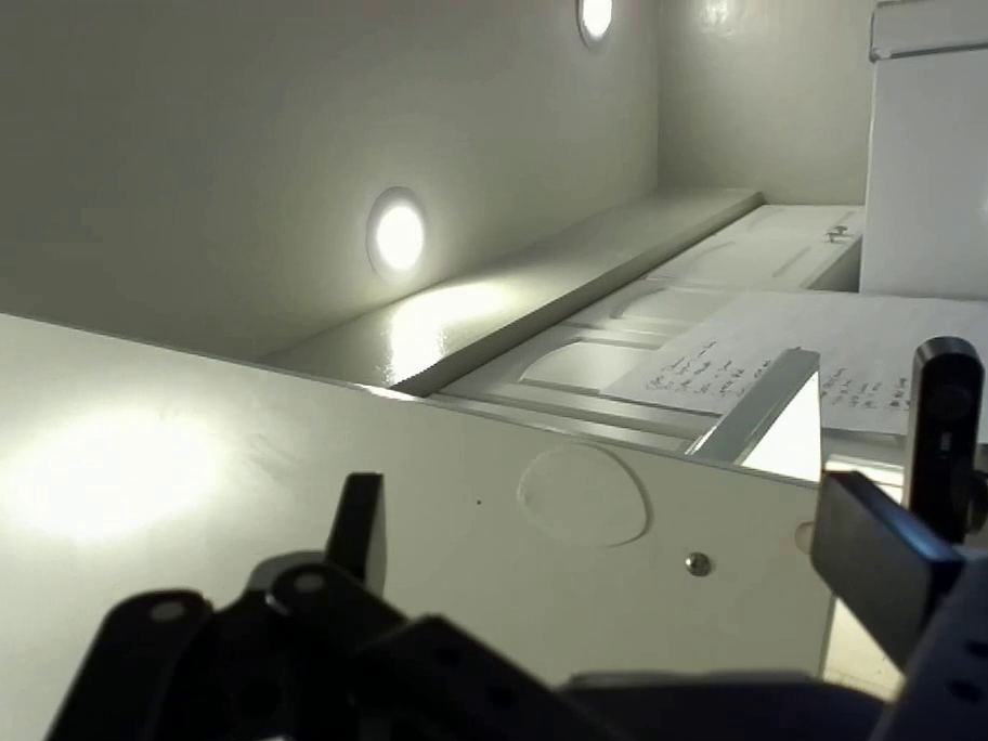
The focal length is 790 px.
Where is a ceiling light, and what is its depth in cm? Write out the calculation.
Location: (399, 220)
Opposite edges: (396, 187), (396, 275)
Apparent span = 275 - 187 = 88 px
Actual span ≈ 17.1 cm
Depth = focal length · actual span / apparent span = 790 · 17.1 / 88 = 153.5 cm
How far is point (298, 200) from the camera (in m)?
1.387
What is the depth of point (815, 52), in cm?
195.8
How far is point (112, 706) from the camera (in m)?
0.088
